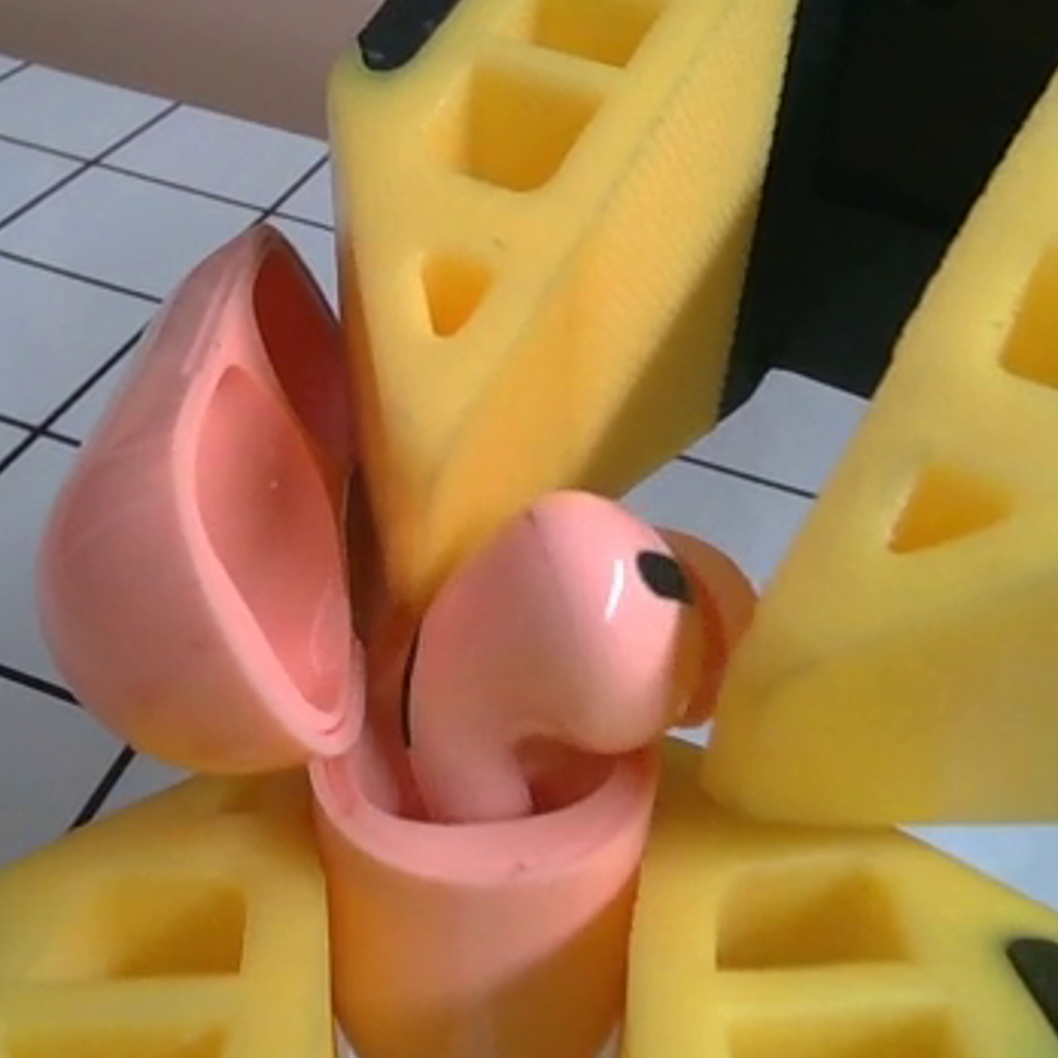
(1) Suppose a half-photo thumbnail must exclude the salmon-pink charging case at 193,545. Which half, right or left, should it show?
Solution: right
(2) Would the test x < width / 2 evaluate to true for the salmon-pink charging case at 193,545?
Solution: yes
